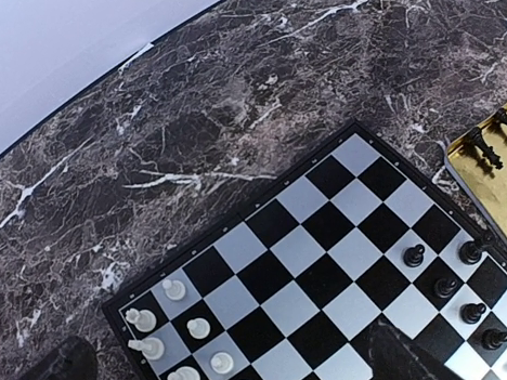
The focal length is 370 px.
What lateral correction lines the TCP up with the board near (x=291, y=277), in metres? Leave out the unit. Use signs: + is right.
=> +0.046
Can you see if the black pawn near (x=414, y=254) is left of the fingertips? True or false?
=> False.
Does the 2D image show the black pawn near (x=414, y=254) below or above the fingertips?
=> Above.
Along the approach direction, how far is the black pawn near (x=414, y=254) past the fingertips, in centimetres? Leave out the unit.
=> 13.4
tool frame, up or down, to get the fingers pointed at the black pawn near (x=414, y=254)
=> down
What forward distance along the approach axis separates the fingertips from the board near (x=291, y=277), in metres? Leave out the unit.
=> 0.145
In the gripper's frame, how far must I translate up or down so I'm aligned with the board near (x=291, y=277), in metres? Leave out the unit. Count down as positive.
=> +0.102
